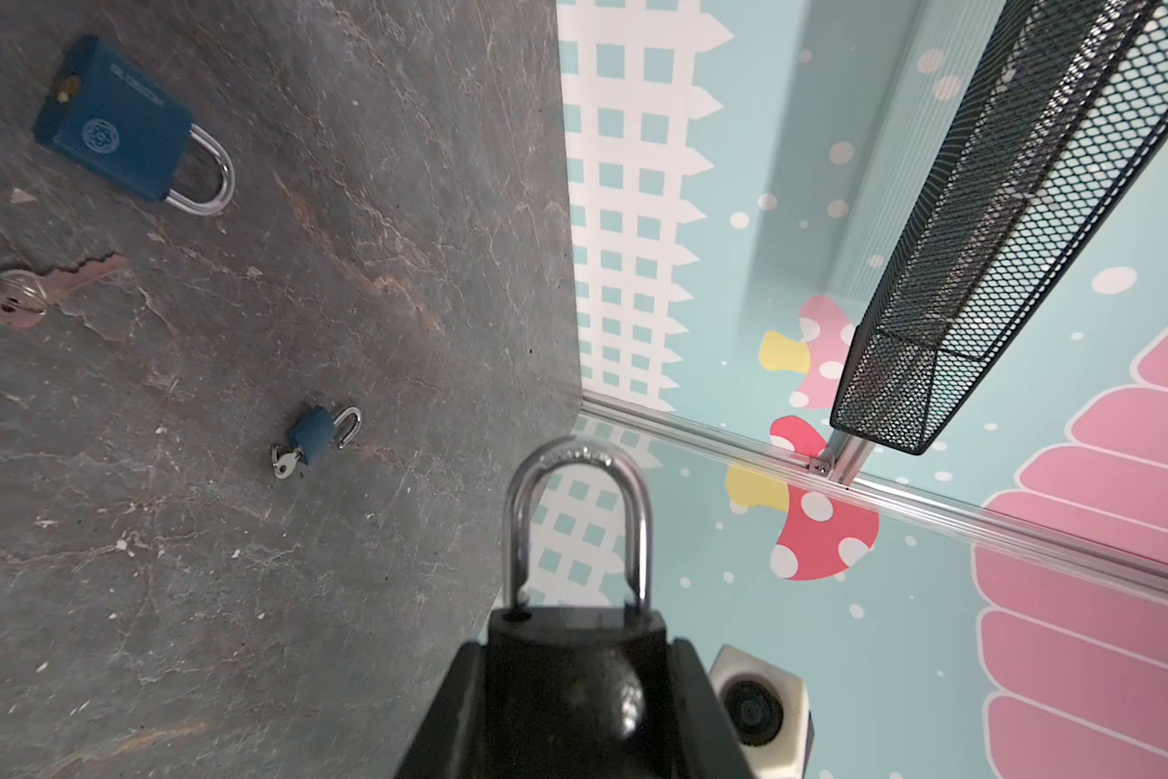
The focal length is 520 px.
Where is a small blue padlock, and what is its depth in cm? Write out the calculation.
Pixel: (312, 434)
Opposite edges: (271, 457), (359, 410)
Size in the image = √((359 − 271)² + (457 − 410)²) = 100 px
Physical size ≈ 6.4 cm
Depth = focal length × physical size / size in the image = 520 × 6.4 / 100 = 33.3 cm
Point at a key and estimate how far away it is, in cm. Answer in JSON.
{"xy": [23, 291], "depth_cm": 17.2}
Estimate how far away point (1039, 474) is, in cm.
69.7
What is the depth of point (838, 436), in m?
0.779
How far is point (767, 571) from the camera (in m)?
0.769
